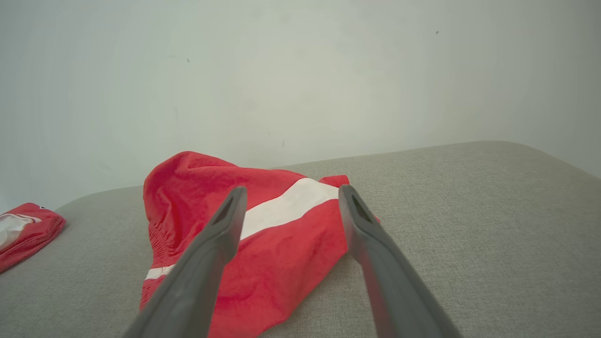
**Question:** Let me know the depth of pixel [243, 156]. (Unit: mm)
**Answer:** Roughly 643 millimetres.

**Question:** Pixel [263, 33]: more than 300 millimetres from the lens or not?
**Answer:** Yes.

**Question:** I'm trying to figure out if pixel [527, 121] or pixel [484, 305] is closer to the camera. Which?
**Answer:** Pixel [484, 305].

**Question:** which of pixel [392, 267] and pixel [201, 44] does the camera see from farther away
**Answer:** Pixel [201, 44].

